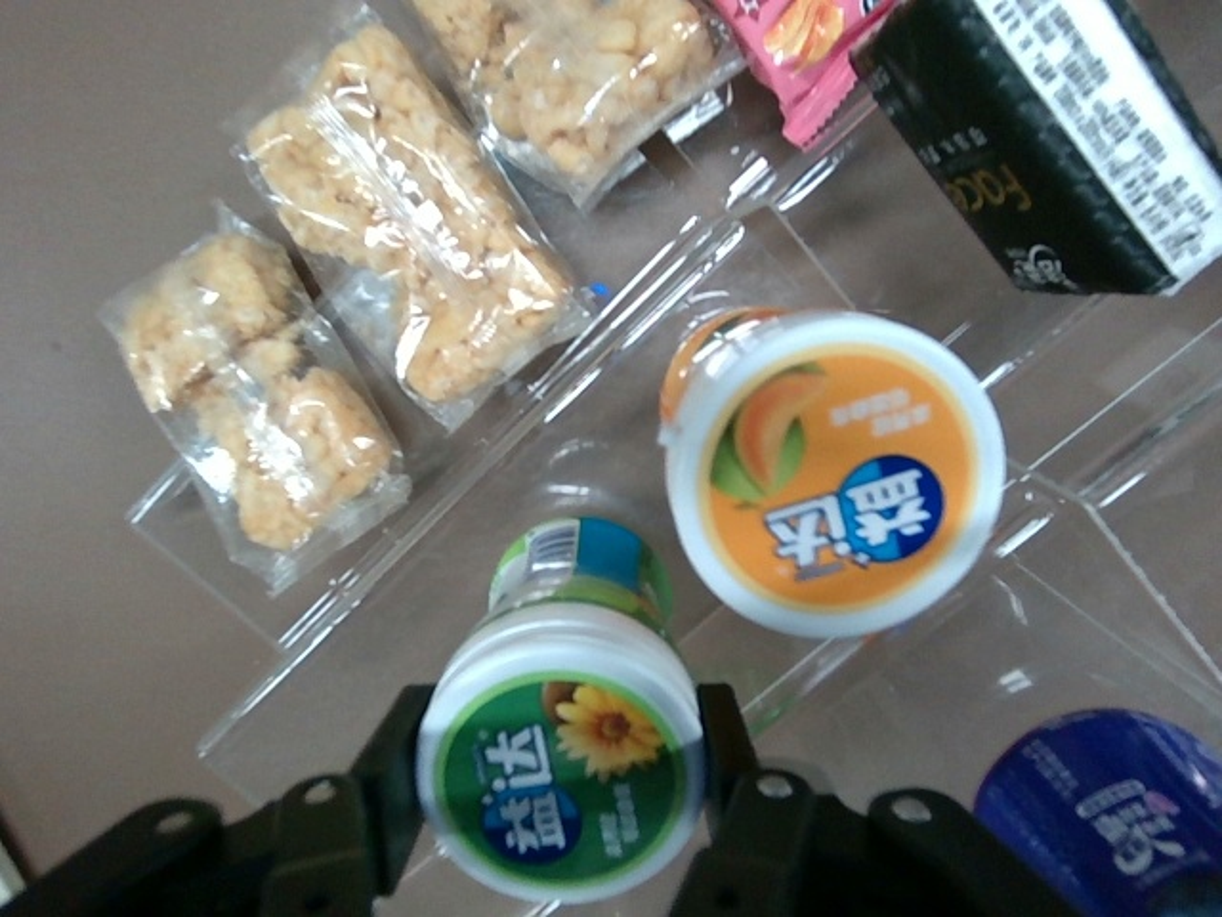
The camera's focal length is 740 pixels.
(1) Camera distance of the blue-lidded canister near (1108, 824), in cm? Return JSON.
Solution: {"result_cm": 12.7}
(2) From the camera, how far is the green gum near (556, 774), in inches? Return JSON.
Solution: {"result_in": 5.1}
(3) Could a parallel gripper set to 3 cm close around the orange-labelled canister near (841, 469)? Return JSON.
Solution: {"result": false}
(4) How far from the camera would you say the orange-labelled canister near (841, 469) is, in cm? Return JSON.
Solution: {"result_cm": 12.0}
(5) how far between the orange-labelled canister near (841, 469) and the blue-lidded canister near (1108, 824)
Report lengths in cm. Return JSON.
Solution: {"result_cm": 8.0}
